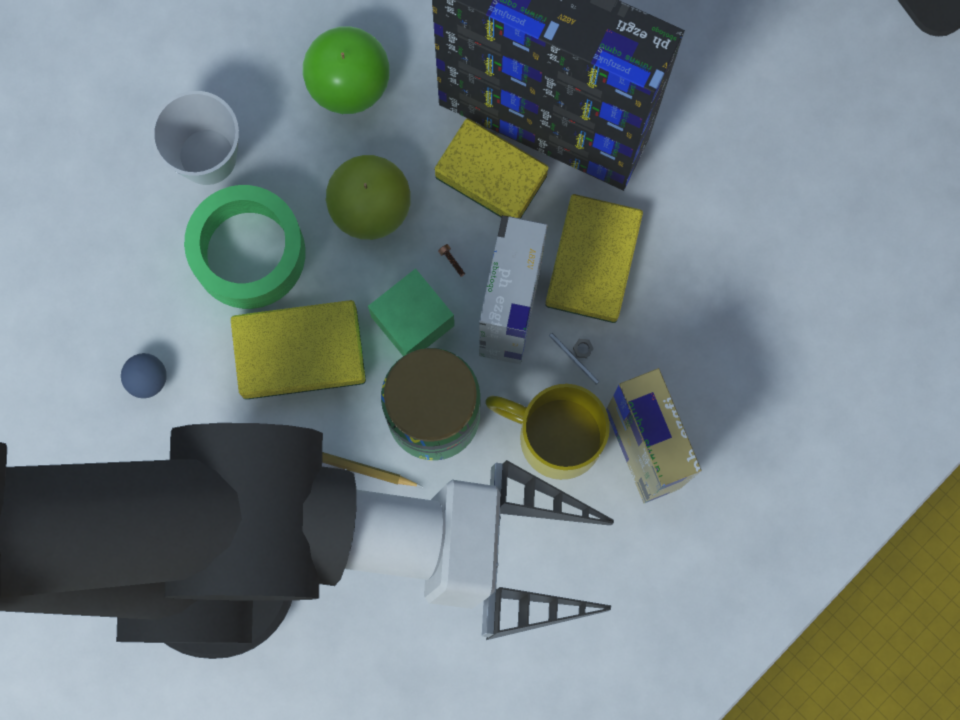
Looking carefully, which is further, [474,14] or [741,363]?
[741,363]

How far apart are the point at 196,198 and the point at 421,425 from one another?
1.110 ft

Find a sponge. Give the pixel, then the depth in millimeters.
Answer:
[297,350], 1640 millimeters

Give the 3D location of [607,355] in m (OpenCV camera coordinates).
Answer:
(0.115, -0.004, 1.670)

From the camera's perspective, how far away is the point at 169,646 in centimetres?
159.6

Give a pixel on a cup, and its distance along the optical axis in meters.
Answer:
(196, 136), 1.698 meters

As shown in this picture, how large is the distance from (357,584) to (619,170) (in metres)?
0.434

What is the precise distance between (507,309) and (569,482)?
8.68 inches

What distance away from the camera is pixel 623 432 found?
1594 millimetres

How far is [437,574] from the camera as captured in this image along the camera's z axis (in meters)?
1.299

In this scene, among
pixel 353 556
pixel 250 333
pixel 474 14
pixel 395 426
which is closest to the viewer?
pixel 353 556

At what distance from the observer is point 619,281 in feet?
5.429

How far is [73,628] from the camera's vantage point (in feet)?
5.348

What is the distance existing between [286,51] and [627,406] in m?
0.490

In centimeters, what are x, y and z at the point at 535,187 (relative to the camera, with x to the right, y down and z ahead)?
(5.0, -15.5, 166.3)

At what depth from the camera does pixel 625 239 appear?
5.449 ft

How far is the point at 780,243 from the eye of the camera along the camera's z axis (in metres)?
1.687

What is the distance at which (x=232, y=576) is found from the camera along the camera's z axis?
4.019 feet

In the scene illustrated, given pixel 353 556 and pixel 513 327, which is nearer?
pixel 353 556
